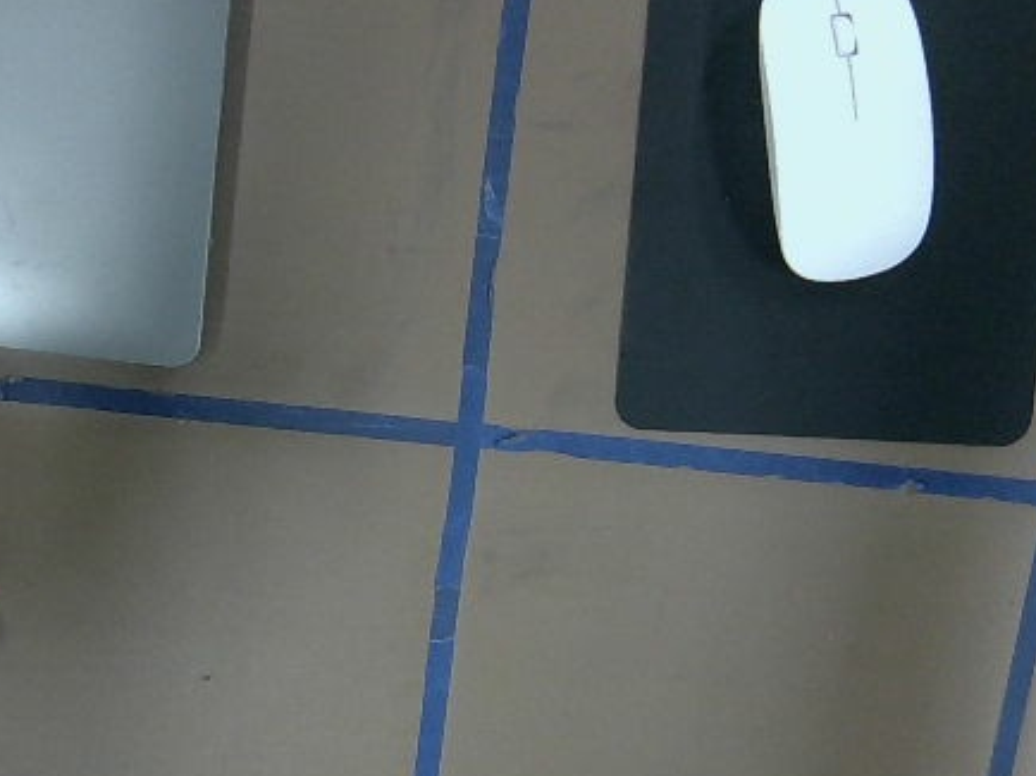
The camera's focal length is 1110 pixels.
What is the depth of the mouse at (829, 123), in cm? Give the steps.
Real size ≈ 6.0 cm
Endpoints: (765, 129), (931, 114)
Size in the image = √((931 - 765)² + (129 - 114)²) = 167 px
Depth = focal length × real size / size in the image = 1110 × 6.0 / 167 = 39.9 cm
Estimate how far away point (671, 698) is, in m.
0.454
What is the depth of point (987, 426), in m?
0.438
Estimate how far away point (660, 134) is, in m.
0.418
